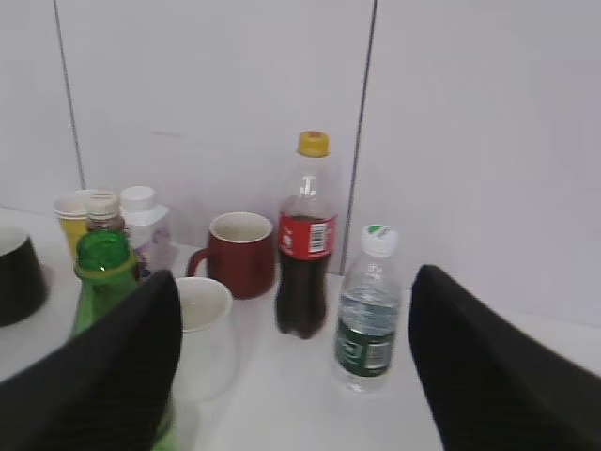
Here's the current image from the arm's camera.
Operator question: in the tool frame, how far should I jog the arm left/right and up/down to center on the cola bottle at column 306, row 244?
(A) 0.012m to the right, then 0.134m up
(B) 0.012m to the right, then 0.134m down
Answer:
(B)
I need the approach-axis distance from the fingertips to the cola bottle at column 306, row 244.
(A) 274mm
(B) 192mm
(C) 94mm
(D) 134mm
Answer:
(A)
